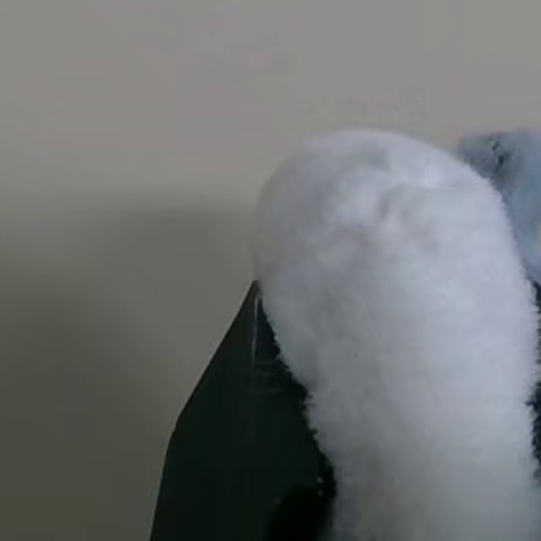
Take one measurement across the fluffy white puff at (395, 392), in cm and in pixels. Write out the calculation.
Real span ≈ 2.0 cm
Opposite edges: (309, 405), (540, 371)
Apparent span = sqrt((540 - 309)^2 + (405 - 371)^2) = 233 px
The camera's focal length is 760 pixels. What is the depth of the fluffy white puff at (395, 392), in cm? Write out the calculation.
Distance from the camera = focal length * real span / apparent span = 760 * 2.0 / 233 = 6.5 cm
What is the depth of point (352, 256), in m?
0.07
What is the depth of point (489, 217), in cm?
7.0
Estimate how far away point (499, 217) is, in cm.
7.2
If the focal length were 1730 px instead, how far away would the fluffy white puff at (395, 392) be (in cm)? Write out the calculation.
Distance from the camera = focal length * real span / apparent span = 1730 * 2.0 / 233 = 14.8 cm
